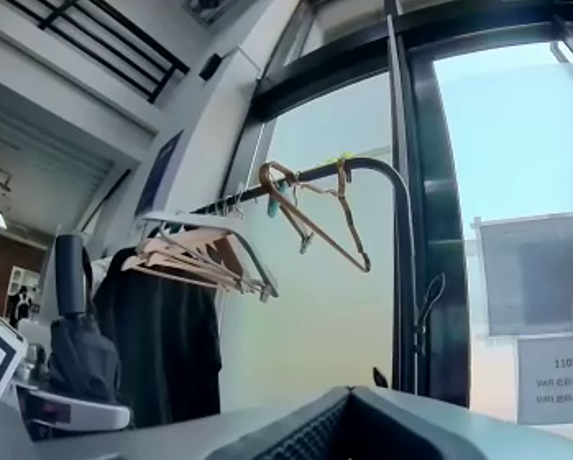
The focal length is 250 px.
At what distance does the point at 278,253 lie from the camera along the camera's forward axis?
3.194 feet

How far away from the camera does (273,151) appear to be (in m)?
1.380

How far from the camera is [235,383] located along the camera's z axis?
88.2 centimetres

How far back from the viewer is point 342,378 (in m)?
0.619

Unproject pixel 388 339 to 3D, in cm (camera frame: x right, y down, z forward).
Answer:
(25.9, 28.9, 57.6)

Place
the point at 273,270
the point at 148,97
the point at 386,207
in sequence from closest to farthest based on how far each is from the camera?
the point at 386,207
the point at 273,270
the point at 148,97

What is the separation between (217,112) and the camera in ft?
4.419

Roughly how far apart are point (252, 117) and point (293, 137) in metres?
0.353

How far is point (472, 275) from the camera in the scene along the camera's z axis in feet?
1.608

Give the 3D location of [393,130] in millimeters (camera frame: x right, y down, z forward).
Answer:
(327, -331, 733)

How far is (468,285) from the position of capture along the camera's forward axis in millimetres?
487

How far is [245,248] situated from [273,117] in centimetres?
115.4

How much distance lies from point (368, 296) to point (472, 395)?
37.8 cm

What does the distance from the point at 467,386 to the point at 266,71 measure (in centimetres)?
201.1

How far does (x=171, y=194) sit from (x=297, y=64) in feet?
3.296

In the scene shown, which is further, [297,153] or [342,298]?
[297,153]

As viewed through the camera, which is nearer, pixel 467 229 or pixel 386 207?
pixel 467 229

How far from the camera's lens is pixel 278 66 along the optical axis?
1687 millimetres

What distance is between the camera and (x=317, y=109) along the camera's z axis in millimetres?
1289

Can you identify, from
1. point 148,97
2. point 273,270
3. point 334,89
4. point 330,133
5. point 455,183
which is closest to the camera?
point 455,183

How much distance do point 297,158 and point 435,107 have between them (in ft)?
2.151

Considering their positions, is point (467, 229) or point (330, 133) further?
point (330, 133)

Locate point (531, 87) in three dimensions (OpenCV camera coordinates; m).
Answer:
(0.777, -0.530, 0.535)
